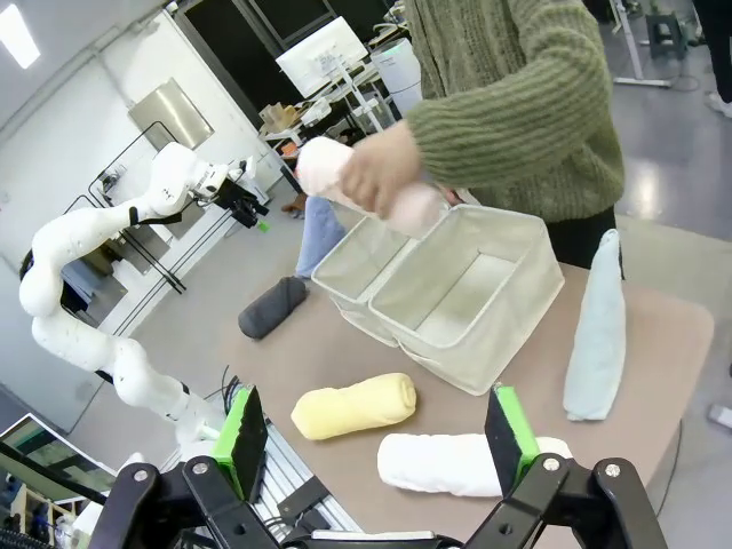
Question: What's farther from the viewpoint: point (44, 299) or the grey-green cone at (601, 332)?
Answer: Farther: point (44, 299)

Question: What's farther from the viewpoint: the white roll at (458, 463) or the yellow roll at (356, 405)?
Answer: Farther: the yellow roll

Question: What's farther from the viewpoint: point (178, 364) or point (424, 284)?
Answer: Farther: point (178, 364)

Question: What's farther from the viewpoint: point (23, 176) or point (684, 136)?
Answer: Farther: point (23, 176)

